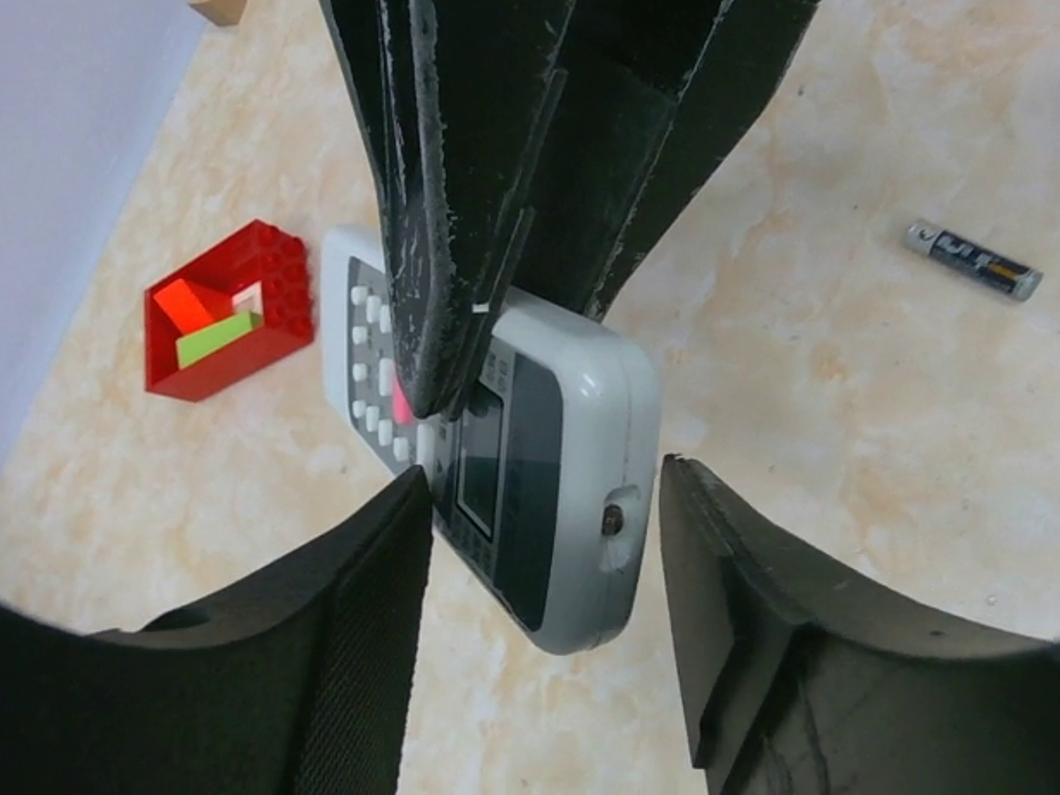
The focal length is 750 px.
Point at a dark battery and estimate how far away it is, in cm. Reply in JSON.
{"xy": [1002, 274], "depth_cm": 23.3}
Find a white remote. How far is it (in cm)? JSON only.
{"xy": [541, 467], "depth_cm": 11.3}
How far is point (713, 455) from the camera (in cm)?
27.5
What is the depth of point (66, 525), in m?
0.47
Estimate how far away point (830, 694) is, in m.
0.07
